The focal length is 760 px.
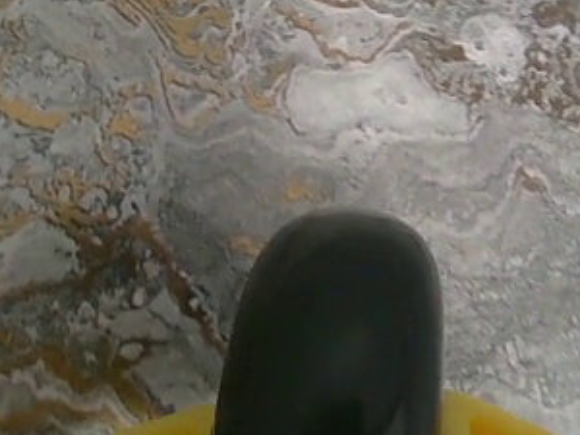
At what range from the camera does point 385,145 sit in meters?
0.133

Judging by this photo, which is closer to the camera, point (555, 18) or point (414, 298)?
point (414, 298)

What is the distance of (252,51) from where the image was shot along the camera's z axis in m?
0.118

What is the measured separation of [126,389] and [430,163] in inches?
2.63

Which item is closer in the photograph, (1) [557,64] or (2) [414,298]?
(2) [414,298]

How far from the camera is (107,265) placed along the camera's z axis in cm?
10.7

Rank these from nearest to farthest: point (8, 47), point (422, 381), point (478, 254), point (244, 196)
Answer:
1. point (422, 381)
2. point (8, 47)
3. point (244, 196)
4. point (478, 254)

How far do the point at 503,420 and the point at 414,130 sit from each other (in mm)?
66

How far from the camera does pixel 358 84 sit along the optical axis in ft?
0.425

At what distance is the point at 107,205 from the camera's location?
0.106 m

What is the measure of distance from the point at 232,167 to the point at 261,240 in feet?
0.042

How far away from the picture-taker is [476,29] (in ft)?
0.475

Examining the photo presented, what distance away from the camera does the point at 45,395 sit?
103mm

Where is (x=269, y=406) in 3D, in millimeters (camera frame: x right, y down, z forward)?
(-2, 16, 67)

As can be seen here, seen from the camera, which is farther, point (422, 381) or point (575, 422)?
point (575, 422)

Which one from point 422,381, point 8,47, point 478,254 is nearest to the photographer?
point 422,381

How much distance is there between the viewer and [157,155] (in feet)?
0.361

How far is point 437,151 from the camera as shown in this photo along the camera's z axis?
0.140m

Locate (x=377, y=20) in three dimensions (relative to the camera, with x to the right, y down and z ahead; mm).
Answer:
(15, -35, 131)

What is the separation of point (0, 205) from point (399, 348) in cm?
5.7

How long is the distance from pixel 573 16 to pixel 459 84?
0.128ft

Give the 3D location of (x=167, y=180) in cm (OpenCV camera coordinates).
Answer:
(-1.8, -0.6, 11.1)
